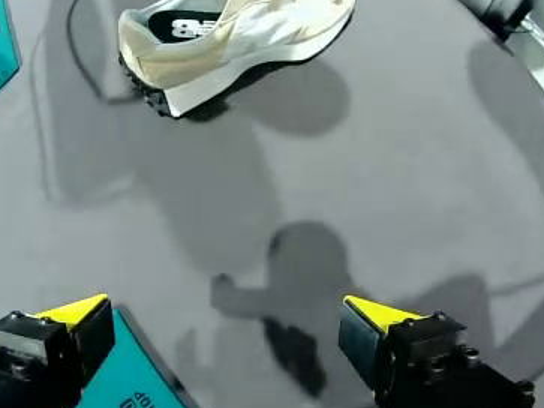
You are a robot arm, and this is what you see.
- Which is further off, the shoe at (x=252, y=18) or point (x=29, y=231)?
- Point (x=29, y=231) is farther.
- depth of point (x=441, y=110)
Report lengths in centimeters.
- 31.5 centimeters or so.
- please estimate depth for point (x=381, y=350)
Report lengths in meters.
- The depth is 0.080 meters.
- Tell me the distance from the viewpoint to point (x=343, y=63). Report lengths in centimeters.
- About 33.0 centimeters from the camera.
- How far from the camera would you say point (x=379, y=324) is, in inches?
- It's about 3.4 inches away.
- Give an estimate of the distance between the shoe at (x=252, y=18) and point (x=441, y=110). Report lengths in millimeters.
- Straight line: 229 millimeters.
